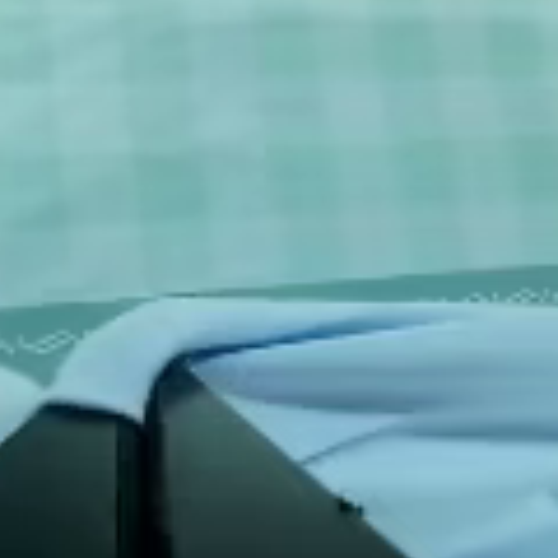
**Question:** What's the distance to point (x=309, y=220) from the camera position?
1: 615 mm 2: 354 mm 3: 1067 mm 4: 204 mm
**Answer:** 1

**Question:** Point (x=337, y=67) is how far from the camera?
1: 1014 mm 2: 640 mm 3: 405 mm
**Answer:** 2

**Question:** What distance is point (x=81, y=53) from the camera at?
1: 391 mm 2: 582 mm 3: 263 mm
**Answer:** 2

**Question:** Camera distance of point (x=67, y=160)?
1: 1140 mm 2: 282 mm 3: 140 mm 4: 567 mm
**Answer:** 4

